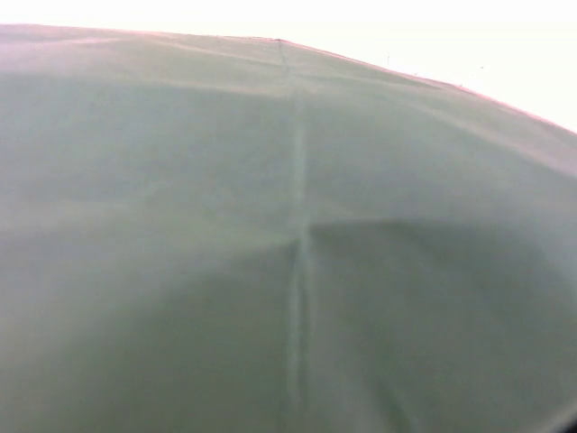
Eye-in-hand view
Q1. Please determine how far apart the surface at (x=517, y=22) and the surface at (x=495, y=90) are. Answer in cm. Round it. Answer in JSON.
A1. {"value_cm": 4}

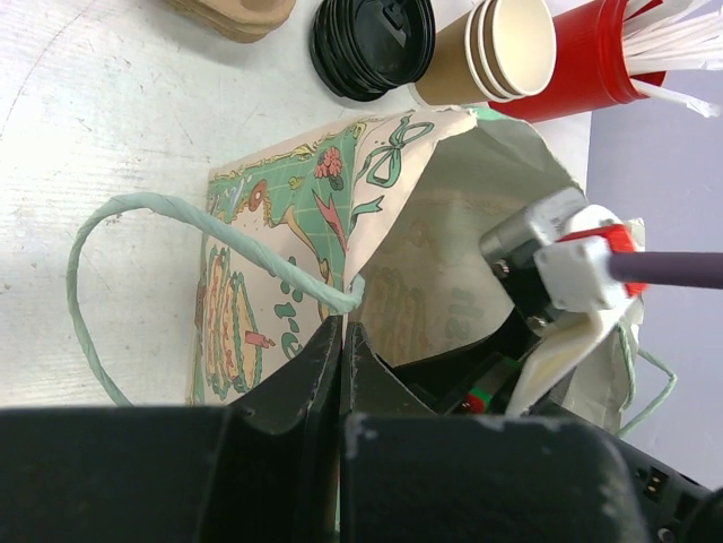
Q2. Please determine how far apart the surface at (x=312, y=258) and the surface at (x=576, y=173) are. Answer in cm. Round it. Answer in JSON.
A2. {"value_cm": 62}

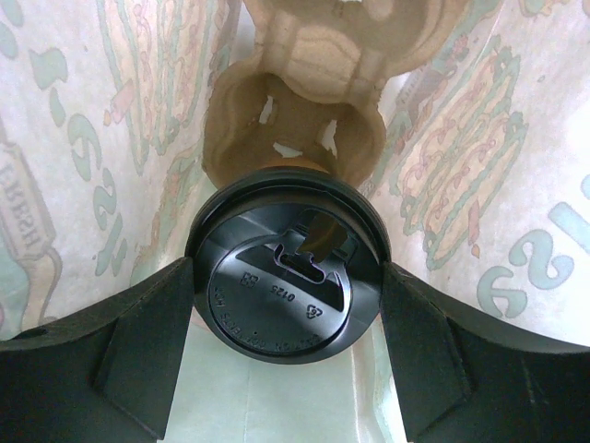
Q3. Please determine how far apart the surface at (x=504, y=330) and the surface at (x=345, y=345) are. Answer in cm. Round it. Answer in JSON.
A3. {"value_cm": 8}

